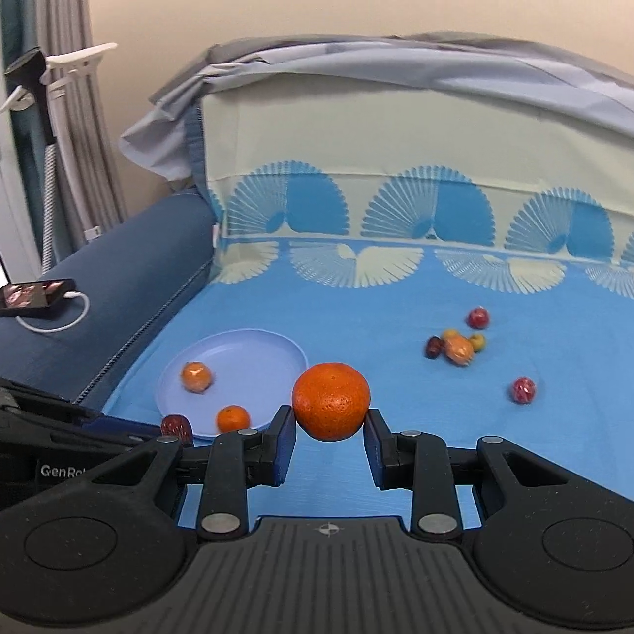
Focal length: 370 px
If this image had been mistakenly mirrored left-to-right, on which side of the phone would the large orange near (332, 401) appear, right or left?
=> Left.
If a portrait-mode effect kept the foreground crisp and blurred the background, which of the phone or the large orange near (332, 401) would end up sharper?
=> The large orange.
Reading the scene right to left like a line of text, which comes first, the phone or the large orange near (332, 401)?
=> The large orange.
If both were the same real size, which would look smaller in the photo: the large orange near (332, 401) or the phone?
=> The phone.
